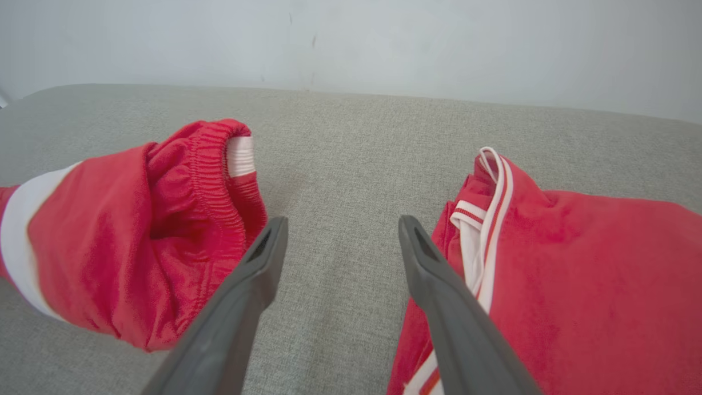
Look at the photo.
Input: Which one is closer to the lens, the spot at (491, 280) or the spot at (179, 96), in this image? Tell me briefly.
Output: The spot at (491, 280).
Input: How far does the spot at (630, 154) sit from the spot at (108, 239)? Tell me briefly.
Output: Around 360 mm, point to point.
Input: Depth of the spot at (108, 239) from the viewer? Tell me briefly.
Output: It's roughly 124 mm from the lens.
